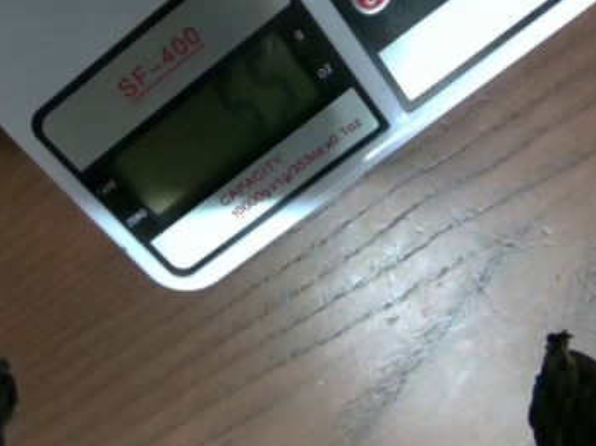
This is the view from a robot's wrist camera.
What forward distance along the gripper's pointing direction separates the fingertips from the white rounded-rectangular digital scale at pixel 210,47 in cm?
About 6.0cm
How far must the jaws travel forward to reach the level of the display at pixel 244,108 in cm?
About 5.9cm
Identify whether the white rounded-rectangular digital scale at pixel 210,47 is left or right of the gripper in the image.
Left
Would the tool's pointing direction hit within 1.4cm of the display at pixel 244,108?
No
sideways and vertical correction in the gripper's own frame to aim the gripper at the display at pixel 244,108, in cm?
0.7cm left / 2.9cm up
